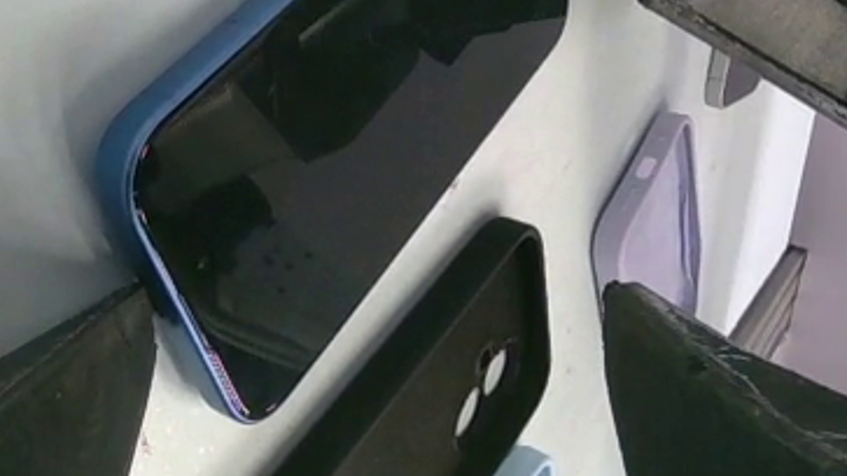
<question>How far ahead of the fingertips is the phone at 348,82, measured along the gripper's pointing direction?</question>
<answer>Approximately 4.2 centimetres.</answer>
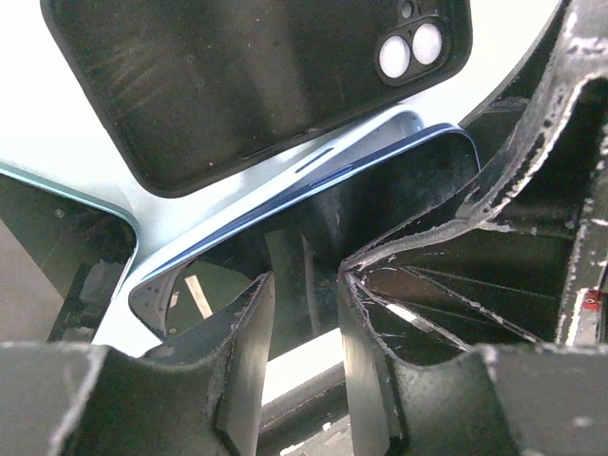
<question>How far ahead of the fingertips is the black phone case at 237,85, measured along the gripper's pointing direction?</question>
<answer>Approximately 4.9 centimetres.</answer>
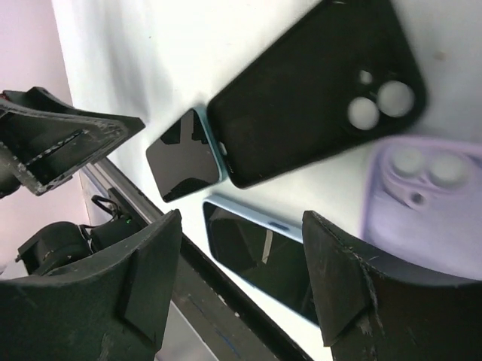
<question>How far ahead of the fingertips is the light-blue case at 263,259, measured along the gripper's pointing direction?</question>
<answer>Approximately 2.2 centimetres.</answer>
